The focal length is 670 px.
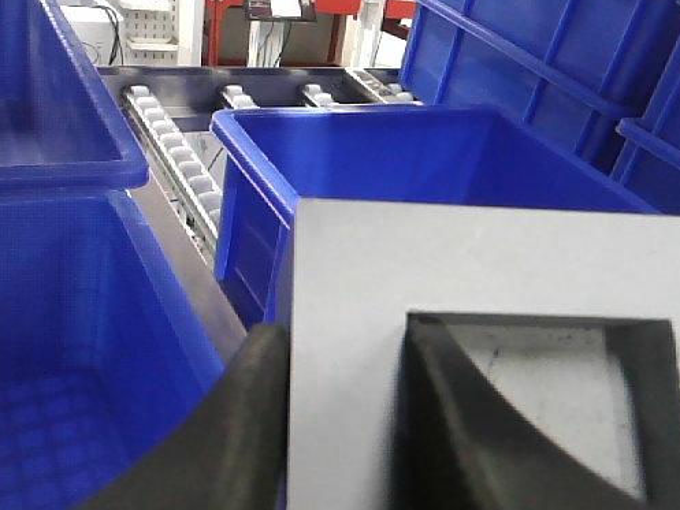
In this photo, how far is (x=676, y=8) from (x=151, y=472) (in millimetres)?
851

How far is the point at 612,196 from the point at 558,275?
1.852 feet

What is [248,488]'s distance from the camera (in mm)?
78

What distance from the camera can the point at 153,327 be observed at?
16.14 inches

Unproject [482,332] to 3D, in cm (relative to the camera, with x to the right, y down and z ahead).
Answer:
(2.8, 1.5, 13.5)

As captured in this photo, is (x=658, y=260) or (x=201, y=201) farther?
(x=201, y=201)

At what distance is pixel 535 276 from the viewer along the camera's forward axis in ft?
0.432

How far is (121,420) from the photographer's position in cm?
49.1

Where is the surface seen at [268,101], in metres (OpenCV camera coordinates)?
(-0.115, -0.247, 1.075)

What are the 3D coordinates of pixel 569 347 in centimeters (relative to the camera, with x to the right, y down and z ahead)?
(4.6, 1.9, 13.8)

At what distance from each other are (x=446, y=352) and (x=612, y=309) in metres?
0.046

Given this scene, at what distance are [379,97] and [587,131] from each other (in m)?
0.354

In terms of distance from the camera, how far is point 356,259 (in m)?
0.128

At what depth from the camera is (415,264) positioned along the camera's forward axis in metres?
0.129

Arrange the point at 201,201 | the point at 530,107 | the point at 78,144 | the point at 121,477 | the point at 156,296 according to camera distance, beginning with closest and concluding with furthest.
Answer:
the point at 121,477, the point at 156,296, the point at 78,144, the point at 201,201, the point at 530,107

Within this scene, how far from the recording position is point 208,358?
0.369 meters

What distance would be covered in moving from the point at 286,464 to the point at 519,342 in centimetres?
5.2

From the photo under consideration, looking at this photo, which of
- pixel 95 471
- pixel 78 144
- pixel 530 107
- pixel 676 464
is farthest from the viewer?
pixel 530 107

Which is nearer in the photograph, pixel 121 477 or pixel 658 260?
pixel 121 477

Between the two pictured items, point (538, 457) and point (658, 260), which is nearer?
point (538, 457)

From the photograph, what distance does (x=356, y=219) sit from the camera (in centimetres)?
13.0

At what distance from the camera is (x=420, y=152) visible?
73.3 cm

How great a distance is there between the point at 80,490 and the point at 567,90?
2.414 feet
